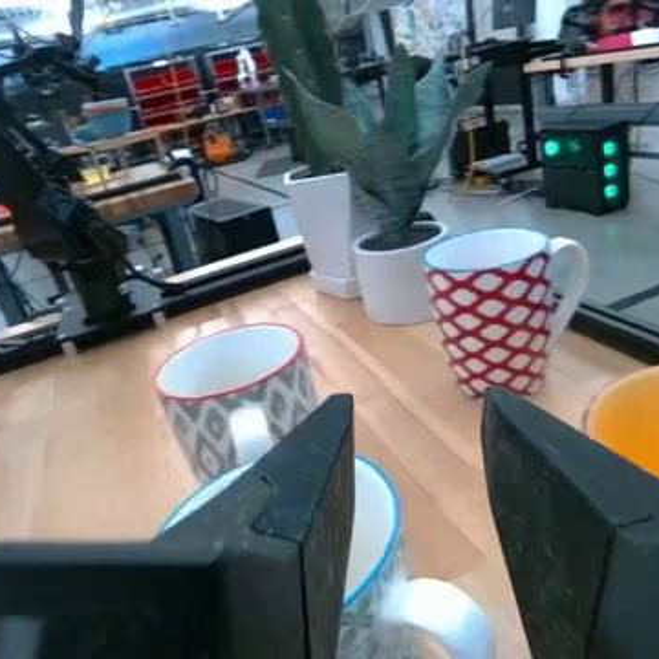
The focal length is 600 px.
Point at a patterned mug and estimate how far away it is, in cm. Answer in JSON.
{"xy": [235, 405], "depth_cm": 29.3}
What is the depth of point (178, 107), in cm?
436.6
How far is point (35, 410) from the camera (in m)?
0.567
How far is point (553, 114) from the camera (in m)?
3.638
